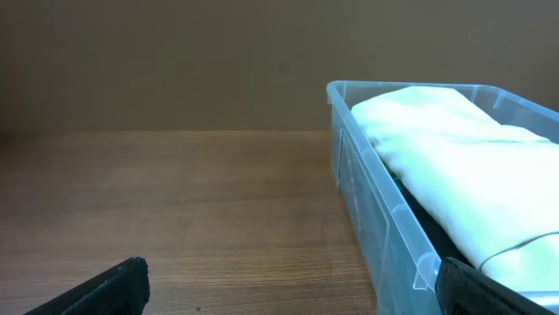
Q: is the white cloth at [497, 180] left of the jaws
Return a boolean.
A: False
Q: How far in front of the end effector tip, along its axis, is the white cloth (cm)? Roughly is fine.
A: 14 centimeters.
